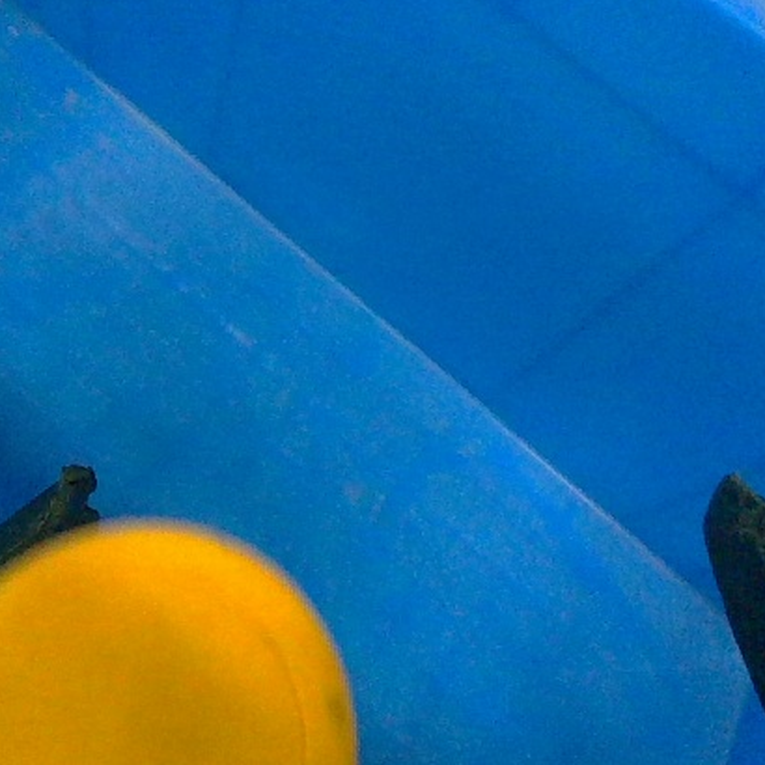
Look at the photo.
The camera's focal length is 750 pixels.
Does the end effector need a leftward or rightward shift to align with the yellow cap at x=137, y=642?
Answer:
Left.
